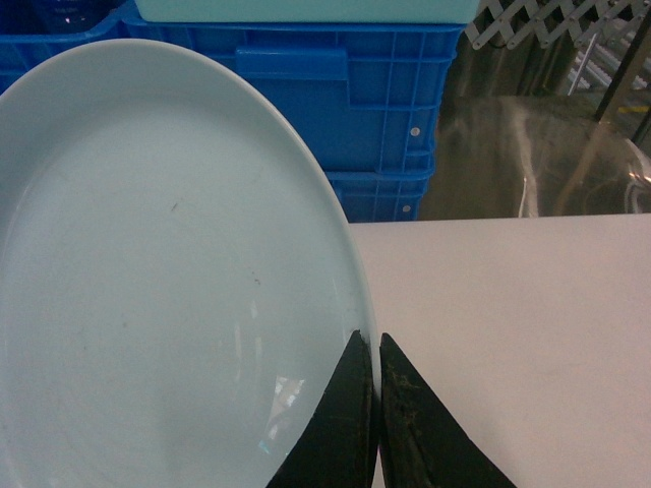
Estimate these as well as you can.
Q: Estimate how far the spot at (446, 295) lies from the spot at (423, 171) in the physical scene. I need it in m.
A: ~0.151 metres
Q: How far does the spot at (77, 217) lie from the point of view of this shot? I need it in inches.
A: ~5.5 inches
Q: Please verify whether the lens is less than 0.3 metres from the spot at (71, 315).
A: yep
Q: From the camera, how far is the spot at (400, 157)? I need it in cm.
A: ~46.6 centimetres
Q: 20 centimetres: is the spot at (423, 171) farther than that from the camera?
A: yep
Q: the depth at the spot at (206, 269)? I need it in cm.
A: ~12.3 centimetres
